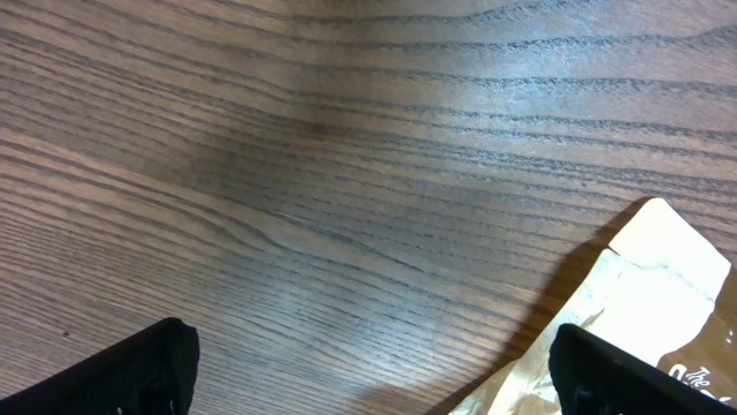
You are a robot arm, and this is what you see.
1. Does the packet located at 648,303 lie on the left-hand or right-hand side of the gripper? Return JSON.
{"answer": "right"}
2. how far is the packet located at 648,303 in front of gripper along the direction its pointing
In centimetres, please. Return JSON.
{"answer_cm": 5.1}
